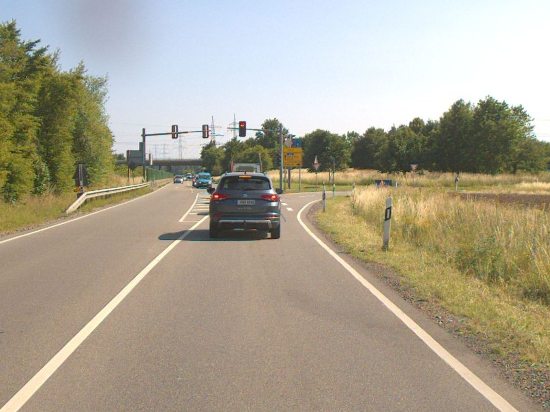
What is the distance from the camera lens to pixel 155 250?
16996 millimetres

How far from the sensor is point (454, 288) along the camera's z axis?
11.1 metres

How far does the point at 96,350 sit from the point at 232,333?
57.3 inches

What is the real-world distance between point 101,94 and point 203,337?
5264 cm

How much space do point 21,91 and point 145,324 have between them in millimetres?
26691

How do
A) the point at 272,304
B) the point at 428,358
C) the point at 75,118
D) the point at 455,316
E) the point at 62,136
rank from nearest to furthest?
the point at 428,358
the point at 455,316
the point at 272,304
the point at 62,136
the point at 75,118

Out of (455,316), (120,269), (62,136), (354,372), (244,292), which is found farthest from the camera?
(62,136)

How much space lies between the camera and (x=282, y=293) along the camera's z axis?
1087cm

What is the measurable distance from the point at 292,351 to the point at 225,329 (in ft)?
3.85

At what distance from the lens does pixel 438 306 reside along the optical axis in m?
9.96

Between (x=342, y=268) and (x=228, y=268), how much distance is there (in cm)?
191

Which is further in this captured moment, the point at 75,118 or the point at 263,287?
the point at 75,118

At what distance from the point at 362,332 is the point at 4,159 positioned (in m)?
26.6

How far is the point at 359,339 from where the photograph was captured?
7.87 m

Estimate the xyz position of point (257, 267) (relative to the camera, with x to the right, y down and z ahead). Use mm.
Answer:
(-287, 978, 13938)

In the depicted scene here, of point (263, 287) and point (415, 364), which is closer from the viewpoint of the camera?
point (415, 364)

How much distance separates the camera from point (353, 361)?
7043mm

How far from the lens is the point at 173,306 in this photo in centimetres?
984

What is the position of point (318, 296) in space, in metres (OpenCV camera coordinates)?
(0.55, 1.10, 10.70)

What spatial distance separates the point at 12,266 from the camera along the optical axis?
45.0 ft

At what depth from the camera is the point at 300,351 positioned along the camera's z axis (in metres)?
7.34

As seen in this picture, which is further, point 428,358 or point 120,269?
point 120,269

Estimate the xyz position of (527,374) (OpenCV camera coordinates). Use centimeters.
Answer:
(198, 126, 663)
